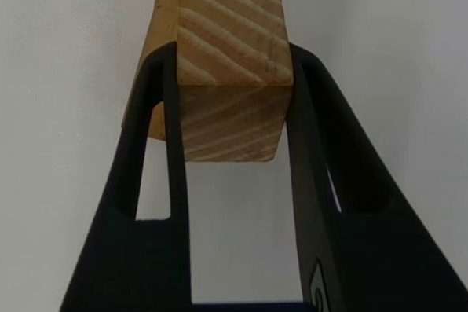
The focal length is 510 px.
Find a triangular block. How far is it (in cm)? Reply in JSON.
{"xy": [233, 55], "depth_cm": 11.4}
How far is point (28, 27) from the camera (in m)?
0.191
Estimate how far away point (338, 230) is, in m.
0.077
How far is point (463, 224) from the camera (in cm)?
21.4
